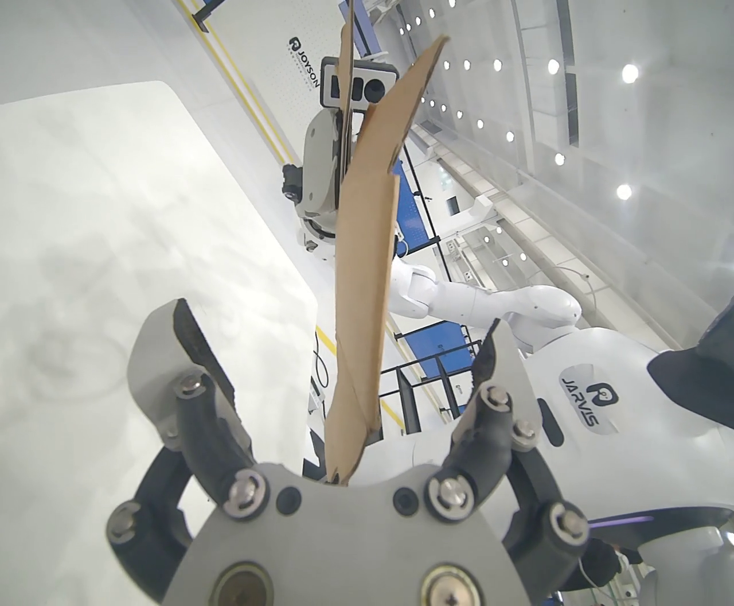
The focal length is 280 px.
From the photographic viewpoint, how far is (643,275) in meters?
3.605

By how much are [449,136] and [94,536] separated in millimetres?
7756

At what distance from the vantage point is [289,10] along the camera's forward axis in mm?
2023

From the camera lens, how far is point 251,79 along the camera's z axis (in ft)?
7.654

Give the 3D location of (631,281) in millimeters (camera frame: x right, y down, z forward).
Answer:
(4173, -393, 3814)

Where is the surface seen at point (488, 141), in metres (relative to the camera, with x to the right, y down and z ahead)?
(2.864, -3.457, 5.533)

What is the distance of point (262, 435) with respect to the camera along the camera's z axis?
41.9 centimetres

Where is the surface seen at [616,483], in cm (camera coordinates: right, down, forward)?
(31.5, 20.8, 29.5)

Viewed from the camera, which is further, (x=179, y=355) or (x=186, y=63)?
(x=186, y=63)

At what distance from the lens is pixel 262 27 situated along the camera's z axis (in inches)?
82.57

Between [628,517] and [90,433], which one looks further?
[628,517]

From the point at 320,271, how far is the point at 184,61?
180.3 cm

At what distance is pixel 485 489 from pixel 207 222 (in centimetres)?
52.7

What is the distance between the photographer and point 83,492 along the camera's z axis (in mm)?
200

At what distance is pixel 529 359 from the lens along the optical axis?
466mm

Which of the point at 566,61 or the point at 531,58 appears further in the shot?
the point at 531,58

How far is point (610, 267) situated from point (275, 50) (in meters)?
5.321

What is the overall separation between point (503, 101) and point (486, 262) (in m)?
2.901

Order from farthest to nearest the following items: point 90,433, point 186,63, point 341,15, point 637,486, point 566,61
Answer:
point 566,61
point 341,15
point 186,63
point 637,486
point 90,433

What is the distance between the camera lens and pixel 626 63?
2.571 m

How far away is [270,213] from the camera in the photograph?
2085 millimetres

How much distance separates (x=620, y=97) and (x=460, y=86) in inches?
133.84

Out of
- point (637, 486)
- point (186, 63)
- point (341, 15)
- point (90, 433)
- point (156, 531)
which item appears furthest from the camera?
point (341, 15)
